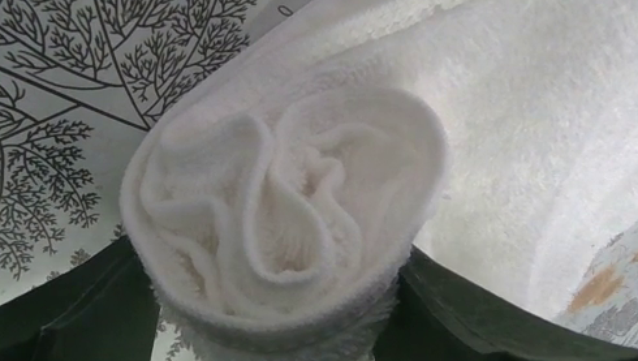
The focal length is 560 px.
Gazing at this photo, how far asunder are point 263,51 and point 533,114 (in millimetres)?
93

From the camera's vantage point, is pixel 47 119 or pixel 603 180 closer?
pixel 47 119

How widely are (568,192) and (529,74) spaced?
0.068 m

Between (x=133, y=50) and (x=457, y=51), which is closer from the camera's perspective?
(x=133, y=50)

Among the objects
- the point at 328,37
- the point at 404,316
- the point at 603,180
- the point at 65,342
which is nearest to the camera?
the point at 65,342

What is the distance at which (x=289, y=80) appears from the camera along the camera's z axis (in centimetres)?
13.2

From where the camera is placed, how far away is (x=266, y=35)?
0.129 metres

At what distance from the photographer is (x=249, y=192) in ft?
0.380

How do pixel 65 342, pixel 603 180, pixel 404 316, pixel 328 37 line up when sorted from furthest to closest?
pixel 603 180 > pixel 328 37 > pixel 404 316 > pixel 65 342

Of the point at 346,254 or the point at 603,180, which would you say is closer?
the point at 346,254

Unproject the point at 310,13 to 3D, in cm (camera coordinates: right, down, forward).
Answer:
(-0.2, -3.9, 13.0)

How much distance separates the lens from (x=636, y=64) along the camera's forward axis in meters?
0.187

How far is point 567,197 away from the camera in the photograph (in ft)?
0.717

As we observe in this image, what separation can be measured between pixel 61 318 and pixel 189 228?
0.136 feet

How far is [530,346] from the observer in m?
0.070

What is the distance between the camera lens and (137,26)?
11.0 cm

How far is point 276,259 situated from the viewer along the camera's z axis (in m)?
0.114

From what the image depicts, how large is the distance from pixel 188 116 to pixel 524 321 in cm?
8.1

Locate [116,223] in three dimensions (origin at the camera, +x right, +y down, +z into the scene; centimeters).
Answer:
(-5.1, 1.1, 13.8)

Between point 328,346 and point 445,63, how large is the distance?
80mm

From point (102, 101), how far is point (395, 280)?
71 mm

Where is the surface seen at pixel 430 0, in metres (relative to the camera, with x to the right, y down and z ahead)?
(0.027, -0.044, 0.137)

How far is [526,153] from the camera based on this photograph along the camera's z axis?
0.188 m
